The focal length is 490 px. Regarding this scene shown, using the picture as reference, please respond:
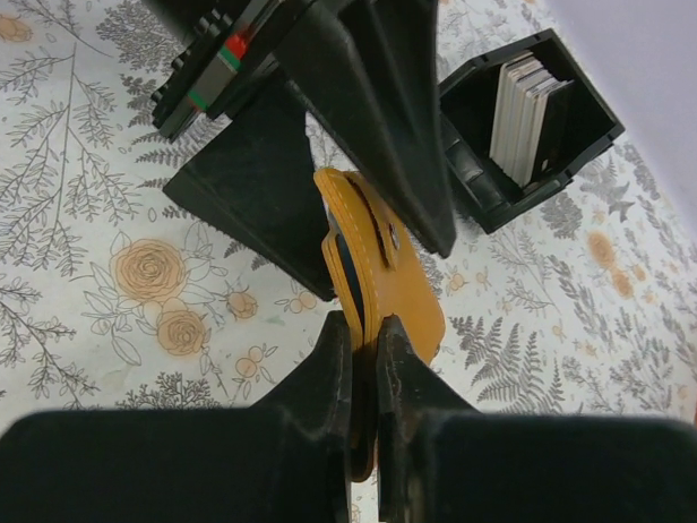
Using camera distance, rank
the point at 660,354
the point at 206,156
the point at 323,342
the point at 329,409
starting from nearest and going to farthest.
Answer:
1. the point at 329,409
2. the point at 323,342
3. the point at 206,156
4. the point at 660,354

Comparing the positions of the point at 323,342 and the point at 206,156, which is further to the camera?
the point at 206,156

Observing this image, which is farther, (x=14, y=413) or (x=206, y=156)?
(x=14, y=413)

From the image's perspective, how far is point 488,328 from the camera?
388mm

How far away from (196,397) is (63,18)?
26.0cm

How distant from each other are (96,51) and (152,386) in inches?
8.72

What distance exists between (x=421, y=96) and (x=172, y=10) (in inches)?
3.41

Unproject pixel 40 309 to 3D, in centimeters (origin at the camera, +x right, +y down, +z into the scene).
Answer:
(-16.1, 2.5, 26.1)

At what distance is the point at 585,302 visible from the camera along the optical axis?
45.2 centimetres

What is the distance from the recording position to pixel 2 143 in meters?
0.282

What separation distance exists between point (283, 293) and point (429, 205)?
0.622ft

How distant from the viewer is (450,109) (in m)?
0.440

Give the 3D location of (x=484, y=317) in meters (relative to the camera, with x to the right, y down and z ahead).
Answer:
(0.110, 0.045, 0.390)

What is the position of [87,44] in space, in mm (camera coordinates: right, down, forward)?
(-170, -142, 326)

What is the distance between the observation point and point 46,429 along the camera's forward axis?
0.034 metres

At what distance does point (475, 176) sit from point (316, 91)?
277mm

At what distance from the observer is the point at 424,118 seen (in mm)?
158

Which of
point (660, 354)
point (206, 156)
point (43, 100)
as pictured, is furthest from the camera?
point (660, 354)

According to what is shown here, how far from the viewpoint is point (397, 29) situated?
157mm

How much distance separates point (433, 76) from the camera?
6.49 inches

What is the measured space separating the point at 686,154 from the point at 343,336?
24.92 inches

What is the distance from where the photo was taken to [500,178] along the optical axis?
45.4 centimetres

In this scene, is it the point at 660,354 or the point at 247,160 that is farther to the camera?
the point at 660,354
